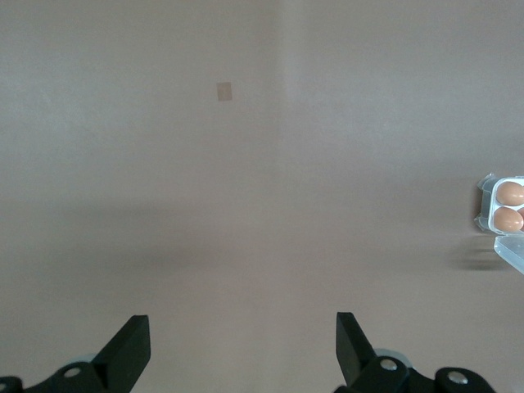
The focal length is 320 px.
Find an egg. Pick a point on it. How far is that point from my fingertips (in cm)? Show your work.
Where the fingertips would meet: pixel (244, 320), depth ~ 16.4 cm
Egg: pixel (510, 191), depth ~ 53.6 cm
Forward = object depth - fingertip depth = 53.6 - 16.4 = 37.2 cm
Right of the fingertips ~ 43.0 cm
Down from the fingertips ~ -7.6 cm
Distance = sqrt(forward**2 + right**2 + down**2) = sqrt(37.2**2 + 43.0**2 + (-7.6)**2) = 57.4 cm
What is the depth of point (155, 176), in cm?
54.8
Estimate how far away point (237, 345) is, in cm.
60.5
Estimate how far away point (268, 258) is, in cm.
57.9
